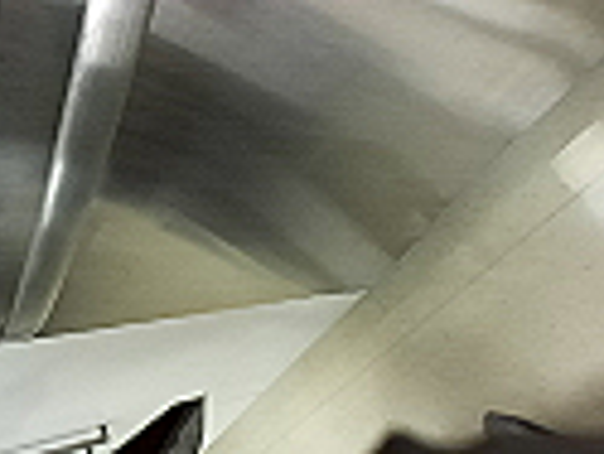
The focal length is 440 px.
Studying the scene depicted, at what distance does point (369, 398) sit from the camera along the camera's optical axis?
104.8cm

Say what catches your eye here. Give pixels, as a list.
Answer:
- bar handle [74,156]

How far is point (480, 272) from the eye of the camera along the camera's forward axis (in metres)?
0.86

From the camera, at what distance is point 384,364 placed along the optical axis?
101.9 centimetres

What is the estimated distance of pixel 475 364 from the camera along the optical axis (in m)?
0.86

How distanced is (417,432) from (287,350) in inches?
12.89

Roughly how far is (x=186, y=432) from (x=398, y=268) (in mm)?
926

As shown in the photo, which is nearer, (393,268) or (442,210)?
(442,210)

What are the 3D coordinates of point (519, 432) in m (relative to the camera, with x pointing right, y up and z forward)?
(0.053, -0.051, 0.111)

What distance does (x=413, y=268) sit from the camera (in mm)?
965

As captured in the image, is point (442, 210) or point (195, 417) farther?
point (442, 210)

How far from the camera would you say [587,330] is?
2.440ft

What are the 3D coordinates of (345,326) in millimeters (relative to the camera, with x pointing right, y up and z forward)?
(108, -250, 1109)

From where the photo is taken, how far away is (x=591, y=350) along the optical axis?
0.74 meters

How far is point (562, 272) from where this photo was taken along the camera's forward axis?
2.520ft

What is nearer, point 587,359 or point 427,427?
point 587,359

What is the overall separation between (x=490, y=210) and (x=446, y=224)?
0.09m

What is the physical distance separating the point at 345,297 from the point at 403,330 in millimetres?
171
